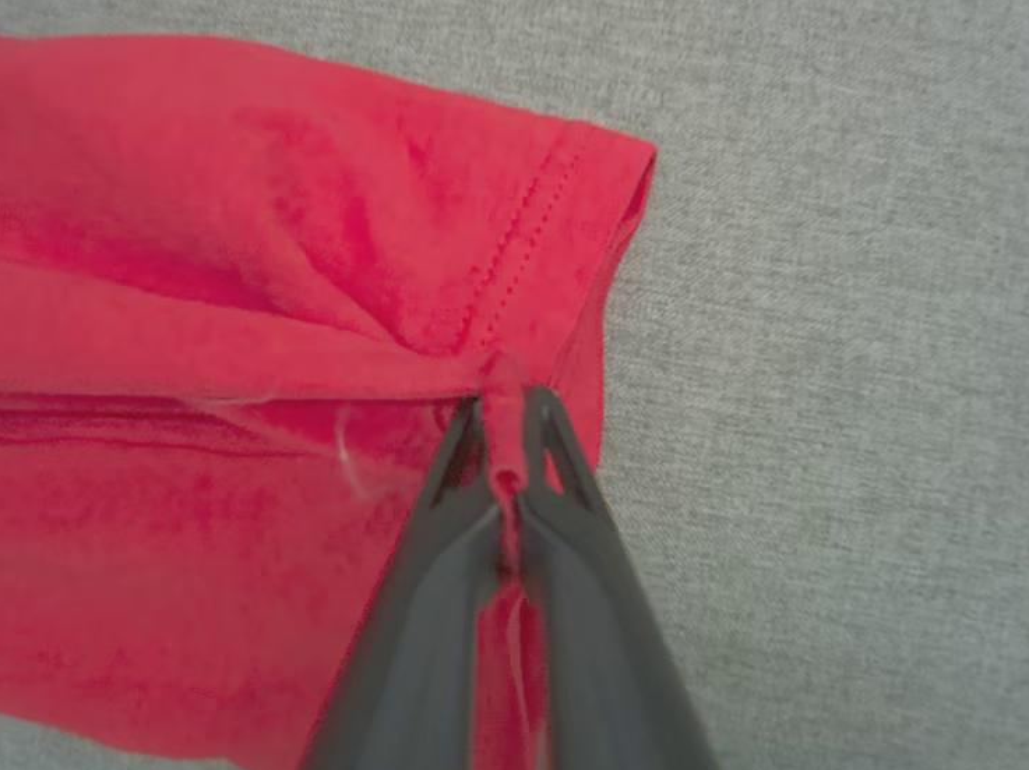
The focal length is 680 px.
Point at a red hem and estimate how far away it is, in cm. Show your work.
Location: (556, 246)
Opposite edges: (511, 223), (611, 272)
Span in pixels = √((611 − 511)² + (272 − 223)²) = 111 px
True span ≈ 2.1 cm
Distance = focal length × true span ÷ span in pixels = 680 × 2.1 ÷ 111 = 12.9 cm
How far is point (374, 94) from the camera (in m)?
0.134
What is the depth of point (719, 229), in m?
0.136
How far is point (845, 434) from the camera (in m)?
0.132
